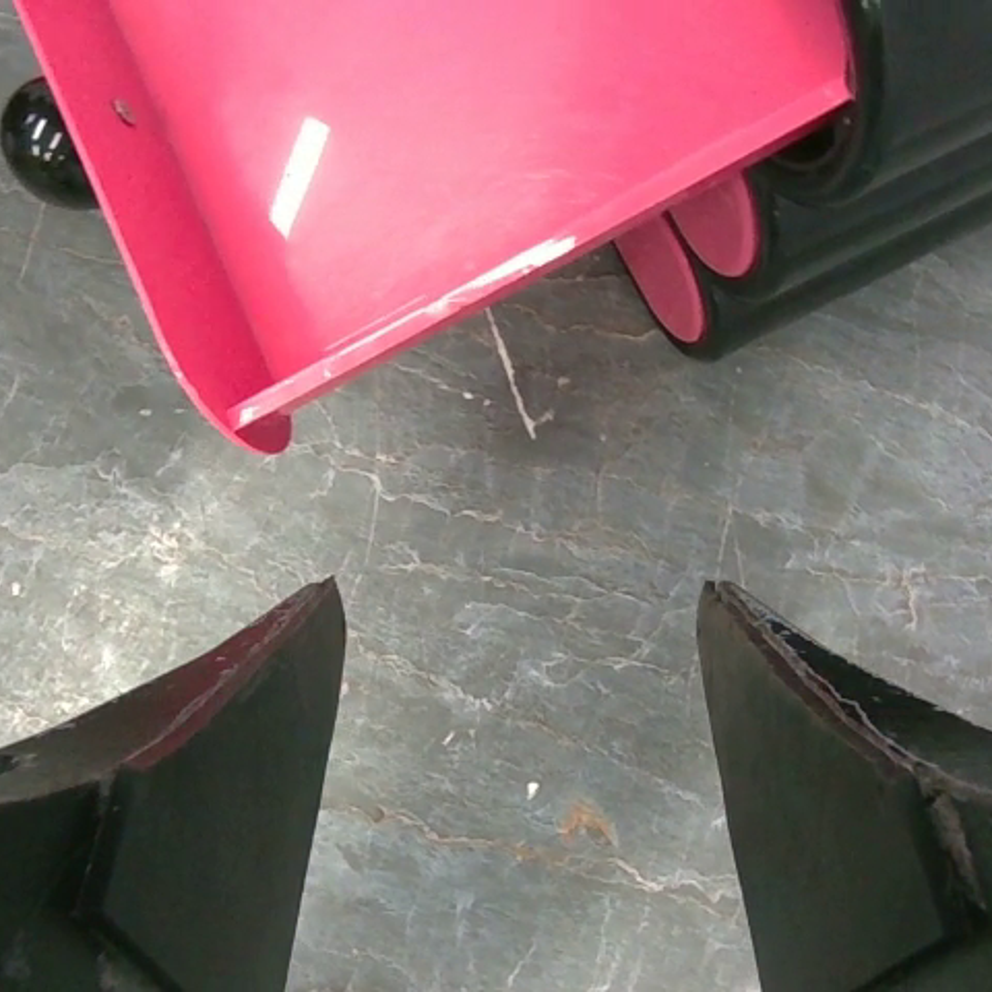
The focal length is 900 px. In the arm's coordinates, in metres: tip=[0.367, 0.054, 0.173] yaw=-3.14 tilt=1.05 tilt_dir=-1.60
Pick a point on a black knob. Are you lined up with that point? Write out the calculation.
Black knob: at (38, 145)
Going straight down, the gripper lands at: (497, 624)
Offset right in the picture ≈ -0.110 m
Offset up in the picture ≈ 0.105 m
Picture right, in the arm's axes = (cos(yaw), sin(yaw)) = (cos(-3.14), sin(-3.14)) = (-1.000, -0.002)
Picture up, in the arm's axes = (-sin(yaw), cos(yaw)) = (0.002, -1.000)
Move = offset right * picture right + offset up * picture up = -0.110 * (-1.000, -0.002) + 0.105 * (0.002, -1.000) = (0.110, -0.105) m
Goal = tip + move = (0.367, 0.054) + (0.110, -0.105) = (0.477, -0.051) m
Length of the move = sqrt(0.110^2 + (-0.105)^2) = 0.152 m
Lined up (within 0.02 m)? 0.152 >= 0.02, so no
